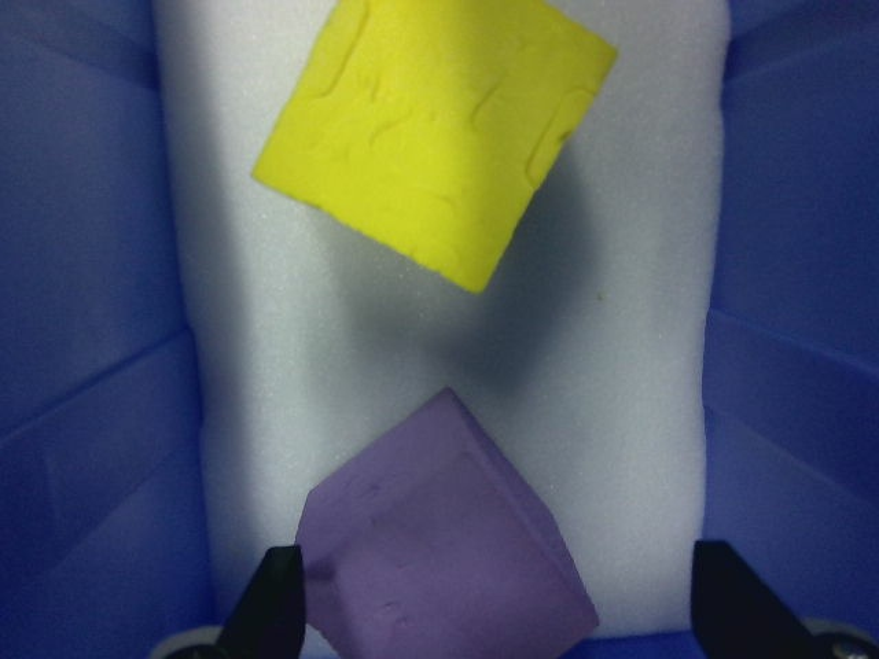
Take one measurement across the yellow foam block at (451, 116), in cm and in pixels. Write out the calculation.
Real size ≈ 5.6 cm
Endpoints: (314, 45), (549, 168)
Size in the image = √((549 − 314)² + (168 − 45)²) = 265 px
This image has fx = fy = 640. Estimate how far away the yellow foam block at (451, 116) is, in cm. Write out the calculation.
Distance = focal length × real size / size in the image = 640 × 5.6 / 265 = 13.5 cm
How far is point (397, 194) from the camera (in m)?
0.14
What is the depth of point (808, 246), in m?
0.16
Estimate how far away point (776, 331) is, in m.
0.17
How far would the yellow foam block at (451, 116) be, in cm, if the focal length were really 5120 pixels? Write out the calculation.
Distance = focal length × real size / size in the image = 5120 × 5.6 / 265 = 108.2 cm
